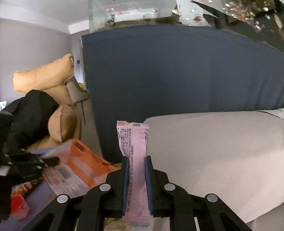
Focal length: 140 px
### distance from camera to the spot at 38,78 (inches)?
35.8

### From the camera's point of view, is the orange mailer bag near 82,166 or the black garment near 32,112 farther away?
black garment

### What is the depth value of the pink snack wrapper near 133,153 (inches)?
4.7

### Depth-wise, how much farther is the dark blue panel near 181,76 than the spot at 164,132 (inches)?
4.1

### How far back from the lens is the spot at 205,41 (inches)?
13.2

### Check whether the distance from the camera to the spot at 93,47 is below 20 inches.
yes

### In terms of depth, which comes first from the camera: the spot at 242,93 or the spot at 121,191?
spot at 121,191

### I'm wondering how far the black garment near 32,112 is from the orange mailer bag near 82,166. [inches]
27.4

